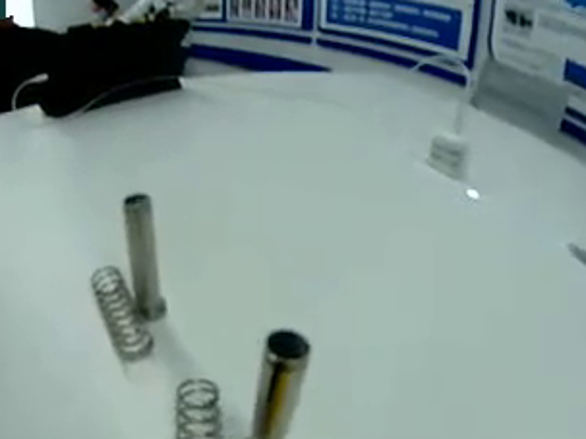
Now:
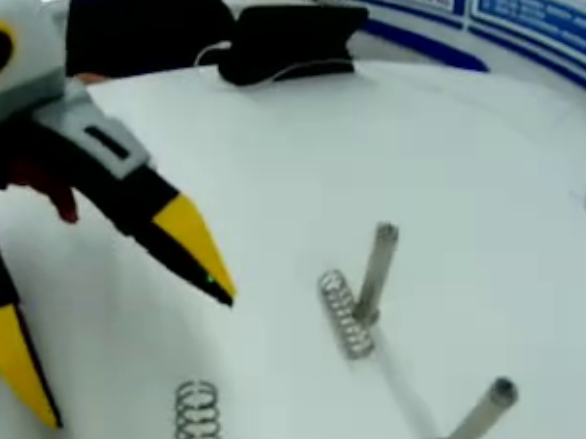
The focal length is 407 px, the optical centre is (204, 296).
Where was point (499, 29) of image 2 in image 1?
[348, 37]
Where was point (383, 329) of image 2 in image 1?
[172, 324]
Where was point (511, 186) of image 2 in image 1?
[341, 160]
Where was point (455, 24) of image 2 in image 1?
[303, 39]
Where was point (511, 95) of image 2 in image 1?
[349, 86]
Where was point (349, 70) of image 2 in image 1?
[175, 87]
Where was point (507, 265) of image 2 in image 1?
[334, 232]
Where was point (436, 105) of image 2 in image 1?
[262, 103]
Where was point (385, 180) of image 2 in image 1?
[191, 176]
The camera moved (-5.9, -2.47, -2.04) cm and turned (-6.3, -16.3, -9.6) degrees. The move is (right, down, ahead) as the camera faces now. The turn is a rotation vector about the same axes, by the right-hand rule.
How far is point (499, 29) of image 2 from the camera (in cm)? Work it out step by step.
Same point in image 1: (348, 37)
Lens distortion: too large to triangulate
Depth by eye ≈ 157.0 cm
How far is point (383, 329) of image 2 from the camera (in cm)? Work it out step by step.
Same point in image 1: (172, 324)
Lens distortion: too large to triangulate
Depth by eye ≈ 20.5 cm
